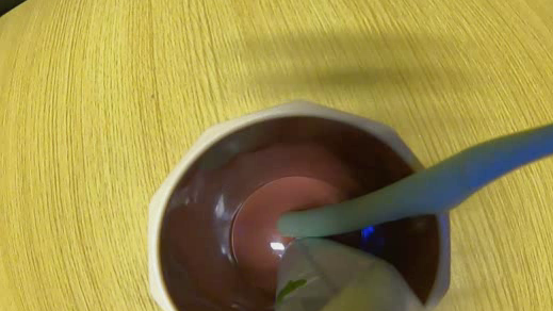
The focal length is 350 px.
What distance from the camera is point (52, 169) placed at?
0.848 ft

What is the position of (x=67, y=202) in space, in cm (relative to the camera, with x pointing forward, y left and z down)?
(25.0, 18.0, 4.1)

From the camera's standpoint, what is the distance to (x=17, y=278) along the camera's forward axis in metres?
0.239

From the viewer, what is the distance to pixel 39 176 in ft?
0.848

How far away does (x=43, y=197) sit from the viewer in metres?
0.254

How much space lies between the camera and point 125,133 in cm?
26.0

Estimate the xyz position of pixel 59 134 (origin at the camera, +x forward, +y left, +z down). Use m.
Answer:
(0.265, 0.198, -0.026)

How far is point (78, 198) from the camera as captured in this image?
0.822 ft

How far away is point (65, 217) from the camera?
9.76 inches

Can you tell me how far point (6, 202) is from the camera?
0.256 metres

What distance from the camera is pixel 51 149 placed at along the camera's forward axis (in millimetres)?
263
